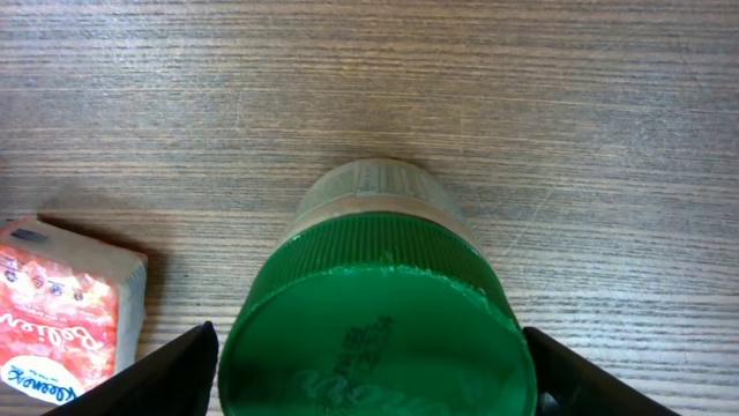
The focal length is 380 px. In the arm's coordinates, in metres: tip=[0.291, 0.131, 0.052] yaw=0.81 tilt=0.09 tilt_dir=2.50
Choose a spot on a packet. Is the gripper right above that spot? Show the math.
Packet: pixel (73, 279)
Where the gripper would land: (365, 344)
Offset right in the picture ~ -0.108 m
Offset up in the picture ~ -0.006 m, after correcting for the viewing angle (in raw pixels, the point is above the landing spot)
Picture right, in the arm's axes = (cos(yaw), sin(yaw)) = (cos(0.81), sin(0.81)) = (0.689, 0.724)
Picture up, in the arm's axes = (-sin(yaw), cos(yaw)) = (-0.724, 0.689)
Move = offset right * picture right + offset up * picture up = -0.108 * (0.689, 0.724) + (-0.006) * (-0.724, 0.689) = (-0.070, -0.082) m
Target = tip + move = (0.291, 0.131) + (-0.070, -0.082) = (0.221, 0.049) m
Length of the move = sqrt((-0.070)**2 + (-0.082)**2) = 0.108 m
Lined up (within 0.02 m)? 0.108 >= 0.02, so no
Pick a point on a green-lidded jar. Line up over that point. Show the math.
Green-lidded jar: pixel (375, 333)
Where the gripper would land: (365, 344)
Offset right in the picture ~ 0.002 m
Offset up in the picture ~ 0.018 m
Picture right, in the arm's axes = (cos(yaw), sin(yaw)) = (cos(0.81), sin(0.81)) = (0.689, 0.724)
Picture up, in the arm's axes = (-sin(yaw), cos(yaw)) = (-0.724, 0.689)
Move = offset right * picture right + offset up * picture up = 0.002 * (0.689, 0.724) + 0.018 * (-0.724, 0.689) = (-0.012, 0.014) m
Target = tip + move = (0.291, 0.131) + (-0.012, 0.014) = (0.279, 0.145) m
Length of the move = sqrt((-0.012)**2 + 0.014**2) = 0.018 m
Lined up to begin with (within 0.02 m)? 0.018 < 0.02, so yes
